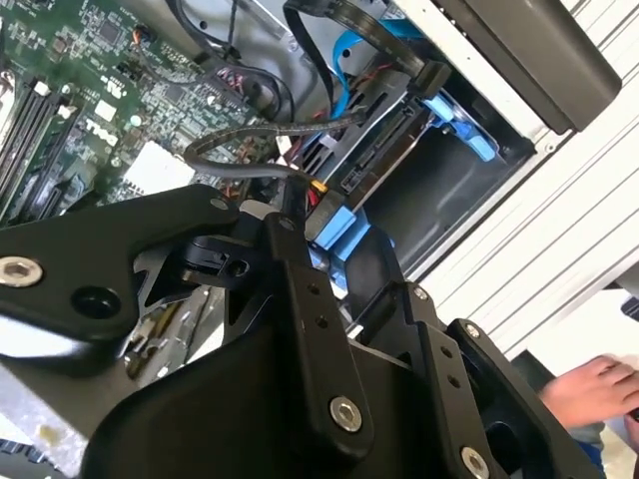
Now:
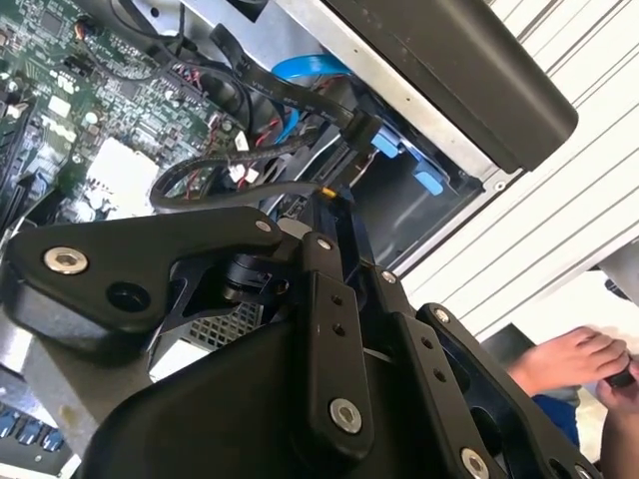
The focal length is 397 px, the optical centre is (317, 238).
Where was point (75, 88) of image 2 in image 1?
[122, 93]
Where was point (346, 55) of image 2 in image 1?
[415, 15]
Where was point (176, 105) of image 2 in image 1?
[217, 108]
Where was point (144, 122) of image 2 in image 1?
[184, 126]
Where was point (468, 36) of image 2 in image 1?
[524, 0]
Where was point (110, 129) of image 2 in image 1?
[151, 133]
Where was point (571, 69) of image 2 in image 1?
hidden
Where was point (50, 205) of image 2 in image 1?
[86, 206]
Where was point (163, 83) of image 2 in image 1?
[206, 88]
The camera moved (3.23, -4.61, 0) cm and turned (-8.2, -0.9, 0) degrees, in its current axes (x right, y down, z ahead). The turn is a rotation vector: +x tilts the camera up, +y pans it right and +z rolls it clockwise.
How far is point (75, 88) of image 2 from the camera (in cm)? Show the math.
Same point in image 1: (122, 93)
Lens distortion: small
Corrected for the turn = (122, 93) rotated by (8.2, 0.9, 0) degrees = (117, 26)
Shift in y = 26 - 88 = -62 px
Pixels from centre = 26 - 238 = -212 px
Depth = (focal length * move down - pixels from centre * move ahead) / shift = (397 * (-4.61) - (-212) * 0) / (-62) = (-1830.17 - 0) / (-62) = -1830.17 / (-62) = 29.5 cm
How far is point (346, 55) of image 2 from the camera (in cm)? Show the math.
Same point in image 1: (415, 15)
Lens distortion: small
Corrected for the turn = (415, 15) rotated by (8.2, 0.9, 0) degrees = (432, -68)
Shift in y = -68 - 55 = -123 px
Pixels from centre = -68 - 238 = -306 px
Depth = (focal length * move down - pixels from centre * move ahead) / shift = (397 * (-4.61) - (-306) * 0) / (-123) = (-1830.17 - 0) / (-123) = -1830.17 / (-123) = 14.9 cm
